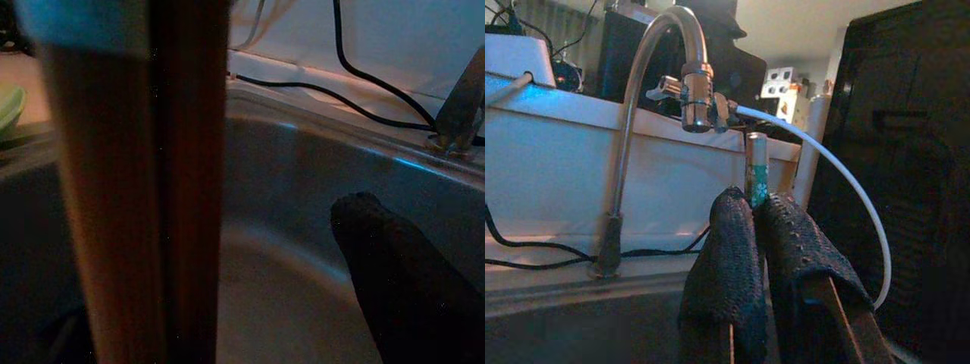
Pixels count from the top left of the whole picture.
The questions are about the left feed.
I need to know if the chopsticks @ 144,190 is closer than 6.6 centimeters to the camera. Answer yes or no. yes
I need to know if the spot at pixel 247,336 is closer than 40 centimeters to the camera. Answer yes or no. yes
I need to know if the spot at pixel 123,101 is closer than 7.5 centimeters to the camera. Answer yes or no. yes
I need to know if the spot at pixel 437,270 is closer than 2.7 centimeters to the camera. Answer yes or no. no
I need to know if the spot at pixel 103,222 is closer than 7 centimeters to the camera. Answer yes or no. yes
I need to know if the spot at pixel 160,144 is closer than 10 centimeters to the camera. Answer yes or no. yes
